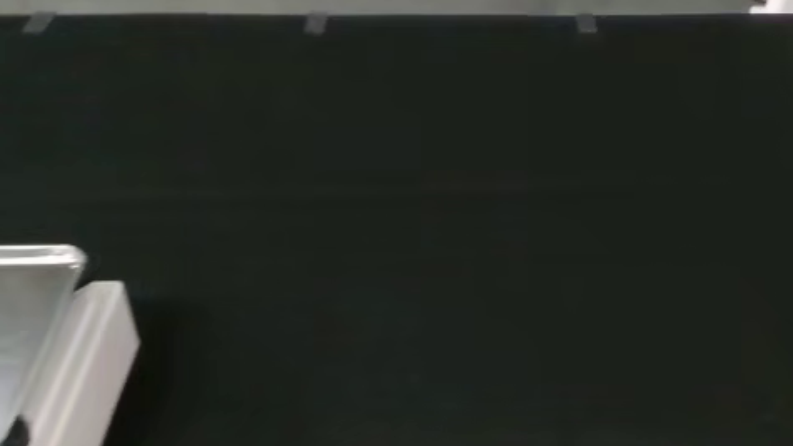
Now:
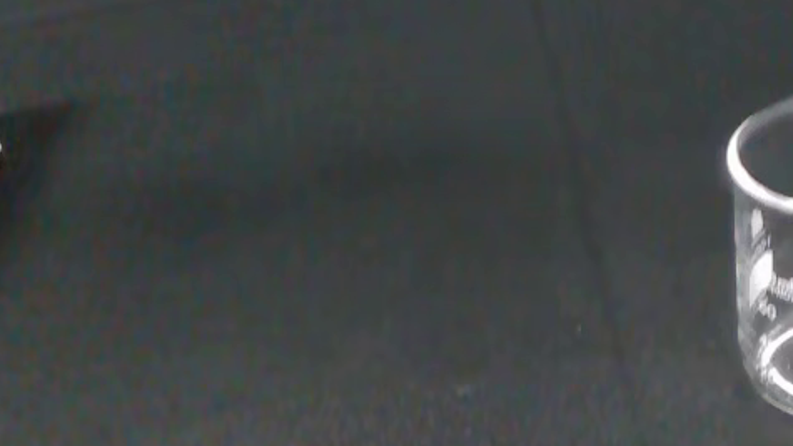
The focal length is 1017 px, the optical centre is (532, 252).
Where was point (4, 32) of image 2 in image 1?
[117, 213]
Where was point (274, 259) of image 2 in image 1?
out of view
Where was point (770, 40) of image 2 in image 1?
[707, 353]
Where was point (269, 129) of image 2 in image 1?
[343, 360]
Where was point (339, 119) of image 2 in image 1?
[396, 361]
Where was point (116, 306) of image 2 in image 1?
out of view
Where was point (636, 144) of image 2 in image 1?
[610, 429]
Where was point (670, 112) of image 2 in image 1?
[635, 405]
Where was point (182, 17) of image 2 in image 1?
[267, 230]
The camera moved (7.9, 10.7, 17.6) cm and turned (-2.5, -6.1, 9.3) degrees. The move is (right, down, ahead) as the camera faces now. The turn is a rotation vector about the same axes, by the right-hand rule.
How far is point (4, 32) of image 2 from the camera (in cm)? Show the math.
In image 1: (117, 213)
Lens distortion: small
Corrected for the turn = (117, 213) rotated by (2.5, 6.1, -9.3) degrees = (233, 228)
Disparity in x = 233 - 4 = 229 px
Pixels from centre = 233 - 532 = -299 px
Depth = (focal length * move right - pixels from centre * move ahead) / disparity = (1017 * 7.9 - (-299) * 17.6) / 229 = (8034.3 - (-5262.4)) / 229 = 13296.7 / 229 = 58.1 cm
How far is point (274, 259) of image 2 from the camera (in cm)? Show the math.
In image 1: out of view, so can't triangulate
Depth by eye: about 38.4 cm
